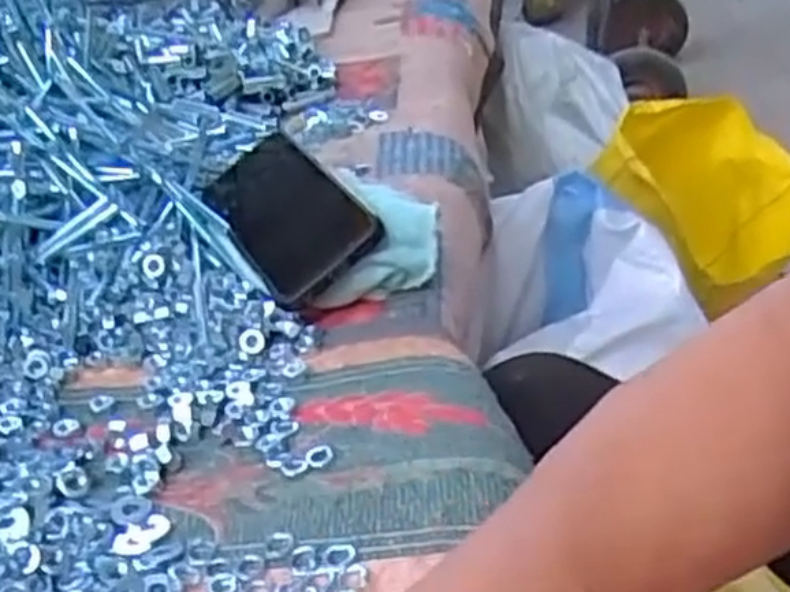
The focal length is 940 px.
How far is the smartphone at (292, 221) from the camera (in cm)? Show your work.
Edges: (241, 157), (342, 273)
Actual size across the line of sight ~ 9.8 cm
Apparent size = sqrt((342 - 241)**2 + (273 - 157)**2) = 154 px
Depth = focal length * actual size / apparent size = 940 * 9.8 / 154 = 59.8 cm
